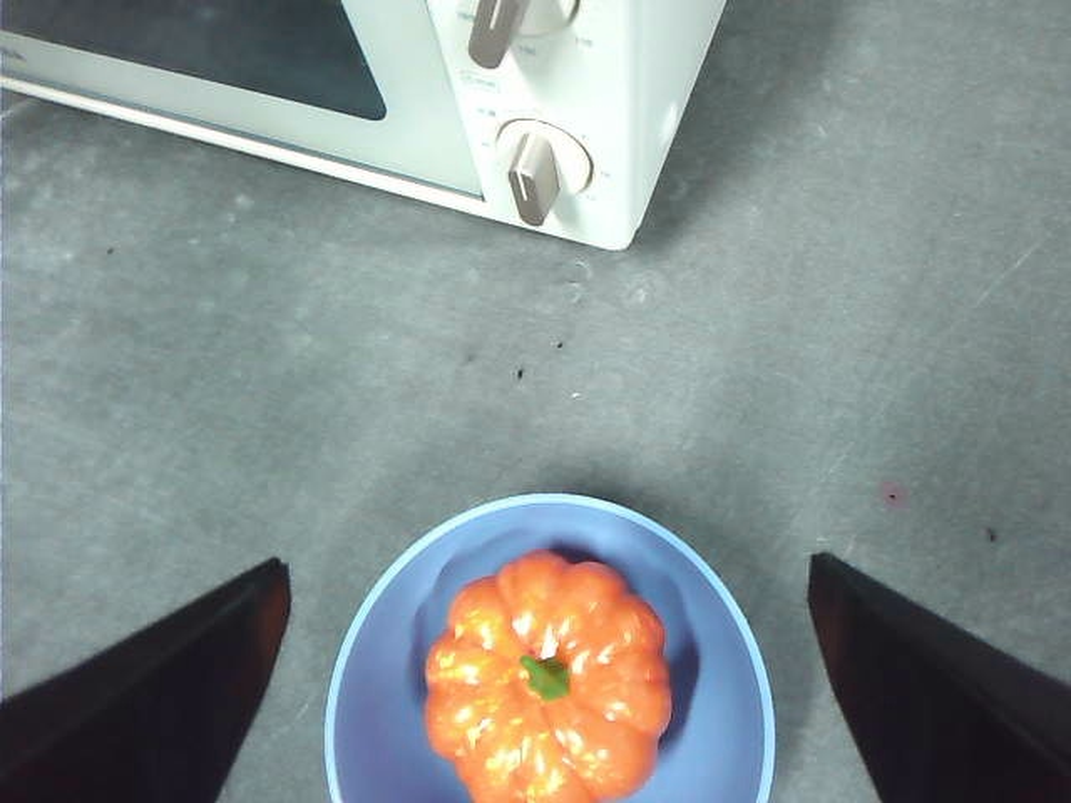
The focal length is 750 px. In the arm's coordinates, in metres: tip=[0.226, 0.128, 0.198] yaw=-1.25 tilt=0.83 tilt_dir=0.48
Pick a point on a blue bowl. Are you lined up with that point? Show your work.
Blue bowl: pixel (394, 621)
Where the gripper would land, going straight down: (610, 662)
Gap right in the picture ≈ -0.074 m
Gap up in the picture ≈ 0.015 m
Picture right, in the arm's axes = (cos(yaw), sin(yaw)) = (cos(-1.25), sin(-1.25)) = (0.315, -0.949)
Picture up, in the arm's axes = (-sin(yaw), cos(yaw)) = (0.949, 0.315)
Move = gap right × picture right + gap up × picture up = -0.074 × (0.315, -0.949) + 0.015 × (0.949, 0.315) = (-0.009, 0.075) m
Goal = tip + move = (0.226, 0.128) + (-0.009, 0.075) = (0.217, 0.203) m
Length of the move = √((-0.009)² + 0.075²) = 0.076 m
Lined up (within 0.02 m)? 0.076 ≥ 0.02, so no
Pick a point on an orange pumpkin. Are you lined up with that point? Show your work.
Orange pumpkin: pixel (548, 678)
Where the gripper would land, going straight down: (610, 662)
Gap right in the picture ≈ -0.018 m
Gap up in the picture ≈ -0.006 m
Picture right, in the arm's axes = (cos(yaw), sin(yaw)) = (cos(-1.25), sin(-1.25)) = (0.315, -0.949)
Picture up, in the arm's axes = (-sin(yaw), cos(yaw)) = (0.949, 0.315)
Move = gap right × picture right + gap up × picture up = -0.018 × (0.315, -0.949) + (-0.006) × (0.949, 0.315) = (-0.011, 0.015) m
Goal = tip + move = (0.226, 0.128) + (-0.011, 0.015) = (0.215, 0.143) m
Length of the move = √((-0.011)² + 0.015²) = 0.019 m
Lined up (within 0.02 m)? 0.019 < 0.02, so yes
